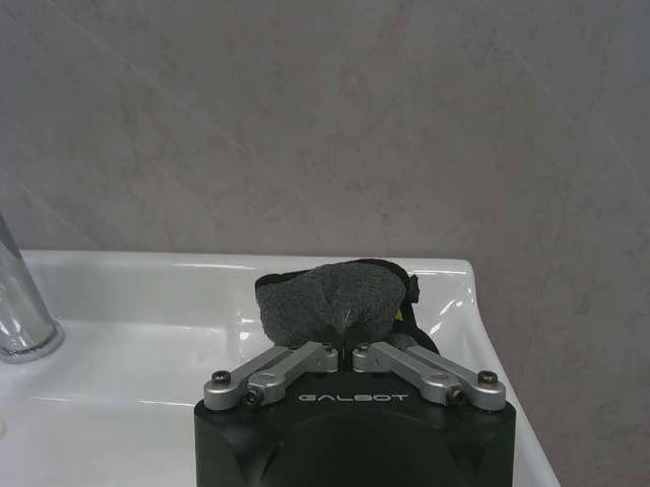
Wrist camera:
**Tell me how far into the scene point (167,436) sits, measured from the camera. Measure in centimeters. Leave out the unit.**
30.3

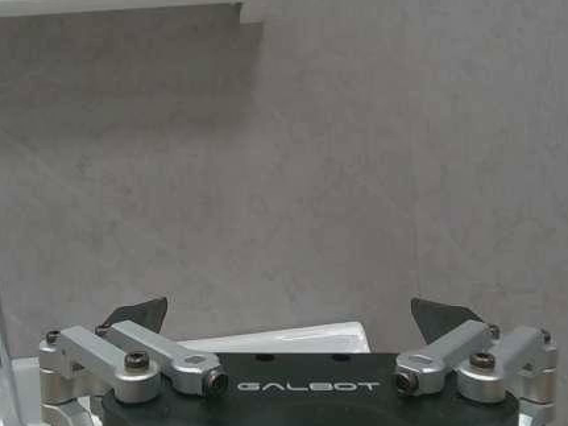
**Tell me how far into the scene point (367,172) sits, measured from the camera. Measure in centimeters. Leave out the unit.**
57.8

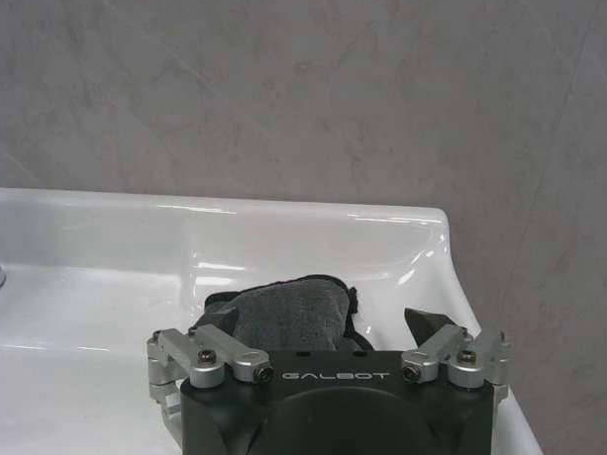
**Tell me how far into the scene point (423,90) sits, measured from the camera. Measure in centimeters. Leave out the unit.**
32.2

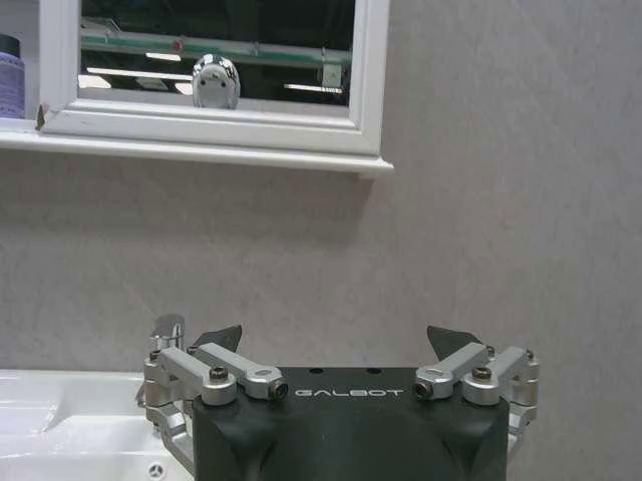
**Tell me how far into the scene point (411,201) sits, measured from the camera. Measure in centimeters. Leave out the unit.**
55.9

